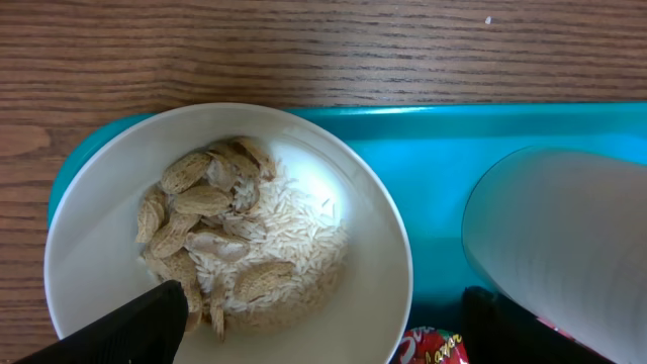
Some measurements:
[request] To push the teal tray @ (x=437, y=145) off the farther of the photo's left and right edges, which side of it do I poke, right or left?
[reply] right
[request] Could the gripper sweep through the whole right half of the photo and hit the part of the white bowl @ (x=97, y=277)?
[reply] no
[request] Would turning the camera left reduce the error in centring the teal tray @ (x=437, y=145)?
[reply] no
